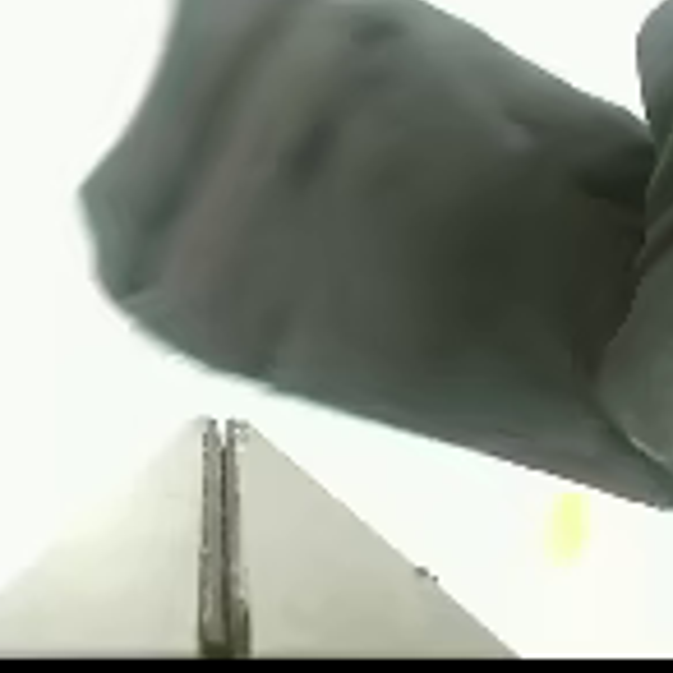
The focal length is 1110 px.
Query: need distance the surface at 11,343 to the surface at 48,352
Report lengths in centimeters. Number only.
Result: 1.4
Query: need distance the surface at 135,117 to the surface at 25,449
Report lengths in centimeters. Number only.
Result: 12.4
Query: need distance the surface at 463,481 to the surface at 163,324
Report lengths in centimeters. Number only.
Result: 15.7
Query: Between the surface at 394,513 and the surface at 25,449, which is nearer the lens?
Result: surface at 25,449
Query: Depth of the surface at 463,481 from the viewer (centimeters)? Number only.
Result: 48.2
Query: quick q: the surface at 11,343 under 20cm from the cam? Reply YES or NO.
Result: NO.
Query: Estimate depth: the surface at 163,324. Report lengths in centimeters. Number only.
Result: 40.0
